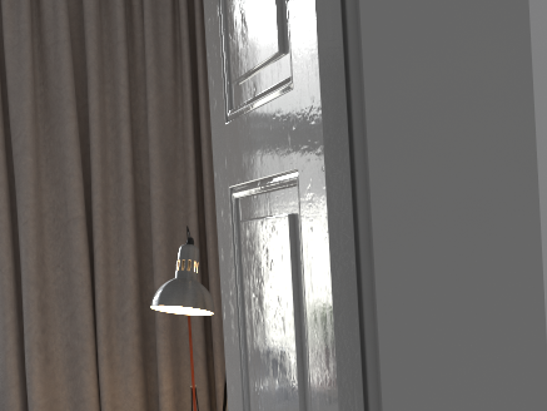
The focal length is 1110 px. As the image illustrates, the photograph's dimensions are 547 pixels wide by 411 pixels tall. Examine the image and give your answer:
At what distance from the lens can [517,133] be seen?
1431 millimetres

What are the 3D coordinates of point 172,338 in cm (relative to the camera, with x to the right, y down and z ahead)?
(-31, 41, 347)

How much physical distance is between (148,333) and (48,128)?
0.71 m

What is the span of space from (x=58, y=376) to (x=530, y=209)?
2344 mm

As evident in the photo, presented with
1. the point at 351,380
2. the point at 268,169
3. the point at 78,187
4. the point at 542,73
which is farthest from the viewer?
the point at 542,73

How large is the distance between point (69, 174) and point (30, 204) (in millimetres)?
148

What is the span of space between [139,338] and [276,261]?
6.30 feet

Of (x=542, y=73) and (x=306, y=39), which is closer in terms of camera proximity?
(x=306, y=39)

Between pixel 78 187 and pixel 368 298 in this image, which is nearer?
pixel 368 298

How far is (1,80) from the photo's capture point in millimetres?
3559

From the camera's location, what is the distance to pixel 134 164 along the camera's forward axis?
3.58m

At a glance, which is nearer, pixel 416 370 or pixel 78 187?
pixel 416 370

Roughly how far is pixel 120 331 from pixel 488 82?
2275 millimetres

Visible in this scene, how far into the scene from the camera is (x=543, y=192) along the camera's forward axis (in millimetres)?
3792

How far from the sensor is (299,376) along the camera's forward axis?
1576 mm

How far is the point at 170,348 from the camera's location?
346 cm

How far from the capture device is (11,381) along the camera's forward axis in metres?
3.44

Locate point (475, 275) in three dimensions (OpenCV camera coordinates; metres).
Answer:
(0.26, 0.09, 1.42)

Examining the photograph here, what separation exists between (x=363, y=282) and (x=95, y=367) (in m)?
2.19

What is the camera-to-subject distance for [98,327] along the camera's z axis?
3477mm

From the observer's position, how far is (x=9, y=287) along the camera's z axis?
11.4ft

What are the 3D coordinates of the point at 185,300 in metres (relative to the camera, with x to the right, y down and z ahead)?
(-0.22, 0.24, 2.84)

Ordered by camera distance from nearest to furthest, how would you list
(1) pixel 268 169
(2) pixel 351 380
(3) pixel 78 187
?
(2) pixel 351 380 → (1) pixel 268 169 → (3) pixel 78 187
